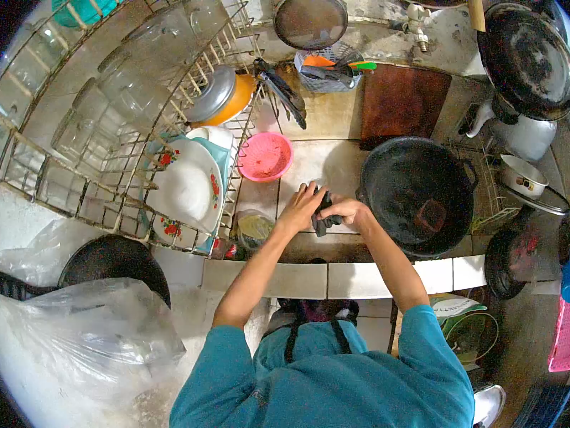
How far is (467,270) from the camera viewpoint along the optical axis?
19.10 inches

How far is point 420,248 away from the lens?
622mm

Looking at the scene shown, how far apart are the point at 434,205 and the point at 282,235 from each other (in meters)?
0.538

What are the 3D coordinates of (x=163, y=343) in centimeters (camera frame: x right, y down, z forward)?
(-20.1, 20.7, 26.8)

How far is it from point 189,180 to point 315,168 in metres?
0.550

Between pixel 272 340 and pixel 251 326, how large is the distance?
720 mm

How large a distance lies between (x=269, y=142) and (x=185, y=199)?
1.744ft

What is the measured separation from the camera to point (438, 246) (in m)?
0.602

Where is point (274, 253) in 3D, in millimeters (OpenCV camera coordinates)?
(-23, 80, 443)

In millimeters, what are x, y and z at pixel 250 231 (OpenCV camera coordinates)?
(-121, 62, 765)

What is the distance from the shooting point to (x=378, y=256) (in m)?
0.429

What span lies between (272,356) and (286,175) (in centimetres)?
63.8

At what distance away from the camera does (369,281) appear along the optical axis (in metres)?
0.557

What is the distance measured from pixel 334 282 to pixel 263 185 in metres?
0.470

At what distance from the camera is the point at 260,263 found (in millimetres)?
417

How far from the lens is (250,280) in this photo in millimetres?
395

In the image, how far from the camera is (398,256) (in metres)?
0.392

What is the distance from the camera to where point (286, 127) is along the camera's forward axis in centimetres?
83.3
